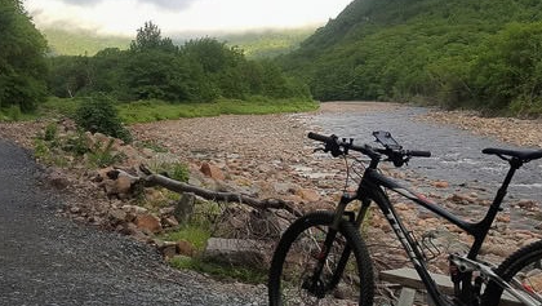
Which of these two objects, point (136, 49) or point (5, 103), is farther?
point (136, 49)

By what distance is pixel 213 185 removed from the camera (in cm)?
1104

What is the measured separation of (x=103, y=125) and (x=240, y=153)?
288 inches

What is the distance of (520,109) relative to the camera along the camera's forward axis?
60507 millimetres

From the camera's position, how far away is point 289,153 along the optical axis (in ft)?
89.3

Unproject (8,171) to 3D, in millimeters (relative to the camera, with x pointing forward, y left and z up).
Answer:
(13099, 5508, -387)

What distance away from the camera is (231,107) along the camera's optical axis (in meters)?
68.9

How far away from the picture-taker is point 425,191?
1716 centimetres

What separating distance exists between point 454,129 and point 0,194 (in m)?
38.9

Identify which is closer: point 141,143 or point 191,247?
point 191,247

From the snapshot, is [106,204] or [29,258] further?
[106,204]

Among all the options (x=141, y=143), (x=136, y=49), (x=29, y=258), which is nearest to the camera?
(x=29, y=258)

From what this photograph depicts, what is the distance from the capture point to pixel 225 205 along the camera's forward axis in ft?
27.4

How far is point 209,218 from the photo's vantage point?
332 inches

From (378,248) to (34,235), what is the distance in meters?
4.44

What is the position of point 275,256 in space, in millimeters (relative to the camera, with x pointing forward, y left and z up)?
(4396, -38, -763)

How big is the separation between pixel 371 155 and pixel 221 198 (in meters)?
5.07

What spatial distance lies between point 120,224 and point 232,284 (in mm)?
2696

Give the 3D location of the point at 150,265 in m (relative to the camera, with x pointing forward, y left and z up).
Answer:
(6.88, 1.36, -1.28)

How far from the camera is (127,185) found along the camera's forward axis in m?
10.1

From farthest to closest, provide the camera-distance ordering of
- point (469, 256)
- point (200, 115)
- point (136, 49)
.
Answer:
point (136, 49), point (200, 115), point (469, 256)

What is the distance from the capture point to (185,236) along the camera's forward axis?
306 inches

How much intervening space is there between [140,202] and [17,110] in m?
31.0
